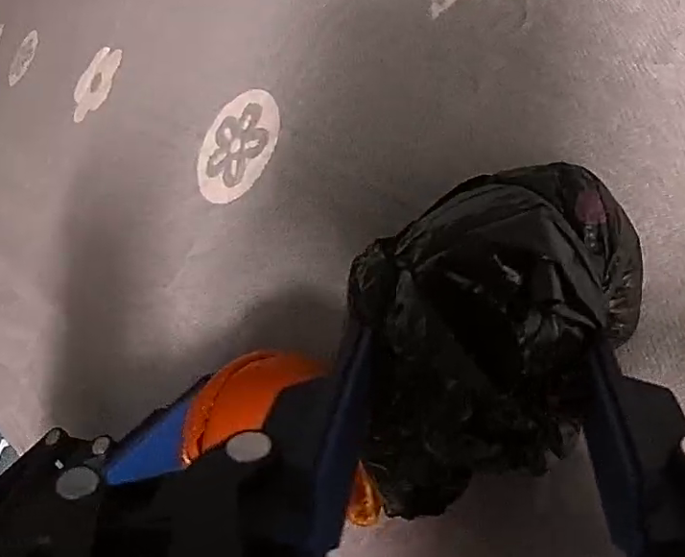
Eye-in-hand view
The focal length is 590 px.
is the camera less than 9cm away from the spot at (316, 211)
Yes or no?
No

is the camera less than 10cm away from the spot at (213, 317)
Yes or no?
No

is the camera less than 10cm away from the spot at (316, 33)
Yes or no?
No

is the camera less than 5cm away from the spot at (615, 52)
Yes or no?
No

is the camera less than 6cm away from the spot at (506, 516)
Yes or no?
No

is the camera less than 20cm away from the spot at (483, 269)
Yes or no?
Yes

